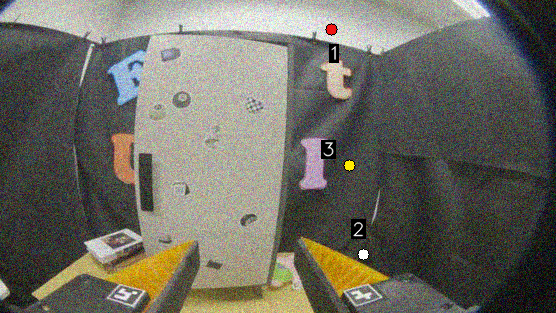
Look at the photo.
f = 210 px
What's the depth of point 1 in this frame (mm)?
~1121 mm
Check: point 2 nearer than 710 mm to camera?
Nope
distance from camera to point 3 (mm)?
~1171 mm
